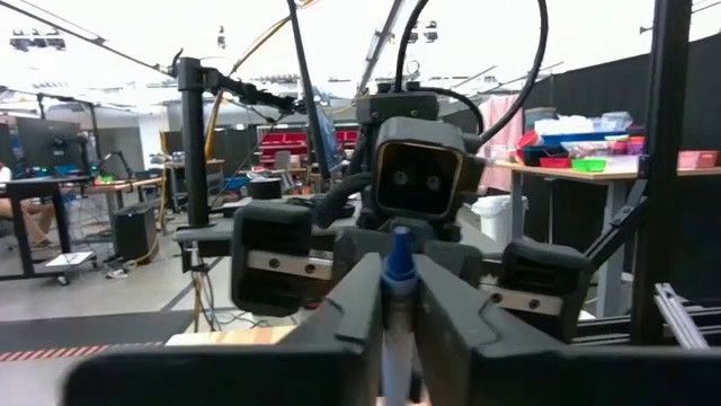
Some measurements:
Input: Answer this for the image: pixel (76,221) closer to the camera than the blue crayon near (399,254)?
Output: No
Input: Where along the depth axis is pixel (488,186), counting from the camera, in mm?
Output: Around 3819 millimetres
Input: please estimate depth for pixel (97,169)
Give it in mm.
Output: Around 4194 millimetres
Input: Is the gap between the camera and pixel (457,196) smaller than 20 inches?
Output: Yes
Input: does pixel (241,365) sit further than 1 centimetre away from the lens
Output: Yes
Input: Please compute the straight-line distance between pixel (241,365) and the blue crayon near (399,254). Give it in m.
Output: Around 0.061 metres
